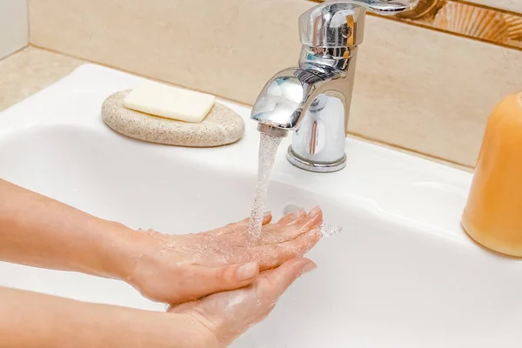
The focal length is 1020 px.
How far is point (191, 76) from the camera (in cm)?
104.4
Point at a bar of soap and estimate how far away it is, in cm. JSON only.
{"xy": [170, 102], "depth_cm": 95.3}
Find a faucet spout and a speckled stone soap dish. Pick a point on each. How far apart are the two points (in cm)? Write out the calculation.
Faucet spout: pixel (287, 97), depth ≈ 81.4 cm
Speckled stone soap dish: pixel (171, 129), depth ≈ 93.5 cm
Offset in the image plane ≈ 10.5 cm
Depth offset = 93.5 - 81.4 = 12.1 cm
Total distance = sqrt(offset in the image plane^2 + depth offset^2) = sqrt(10.5^2 + 12.1^2) = 16.0 cm
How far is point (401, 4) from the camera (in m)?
0.806
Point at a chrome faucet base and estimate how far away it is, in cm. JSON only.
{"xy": [314, 163], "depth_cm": 91.8}
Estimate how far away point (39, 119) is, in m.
0.958
